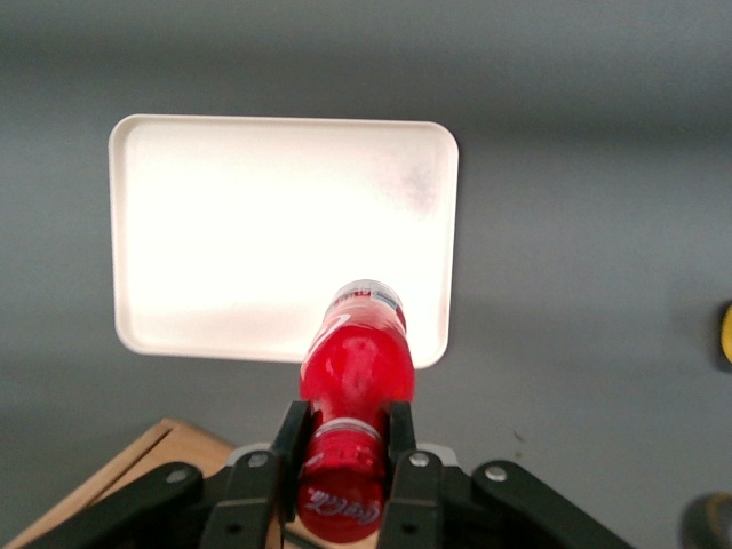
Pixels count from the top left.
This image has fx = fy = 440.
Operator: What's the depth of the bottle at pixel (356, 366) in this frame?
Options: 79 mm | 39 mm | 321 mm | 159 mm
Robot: 159 mm
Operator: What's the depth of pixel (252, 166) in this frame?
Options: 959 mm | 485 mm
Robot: 485 mm
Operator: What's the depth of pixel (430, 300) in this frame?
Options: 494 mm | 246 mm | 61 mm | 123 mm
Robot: 494 mm
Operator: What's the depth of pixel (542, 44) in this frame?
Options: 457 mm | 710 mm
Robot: 457 mm
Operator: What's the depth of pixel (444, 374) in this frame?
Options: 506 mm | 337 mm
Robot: 506 mm
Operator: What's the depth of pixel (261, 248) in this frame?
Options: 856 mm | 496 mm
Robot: 496 mm
